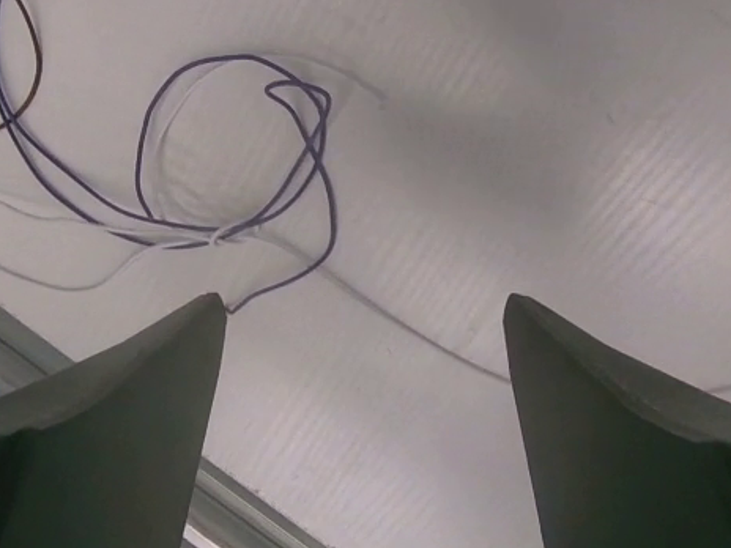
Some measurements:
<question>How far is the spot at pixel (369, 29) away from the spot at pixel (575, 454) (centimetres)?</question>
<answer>17.3 centimetres</answer>
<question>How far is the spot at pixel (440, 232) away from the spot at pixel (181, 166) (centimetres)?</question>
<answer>11.1 centimetres</answer>
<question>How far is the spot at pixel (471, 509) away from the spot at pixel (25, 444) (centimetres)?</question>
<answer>24.3 centimetres</answer>
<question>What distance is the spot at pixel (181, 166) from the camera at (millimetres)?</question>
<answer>257 millimetres</answer>
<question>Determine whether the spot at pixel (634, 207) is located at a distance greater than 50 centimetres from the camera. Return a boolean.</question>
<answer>False</answer>
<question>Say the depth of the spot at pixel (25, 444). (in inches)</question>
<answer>2.7 inches</answer>
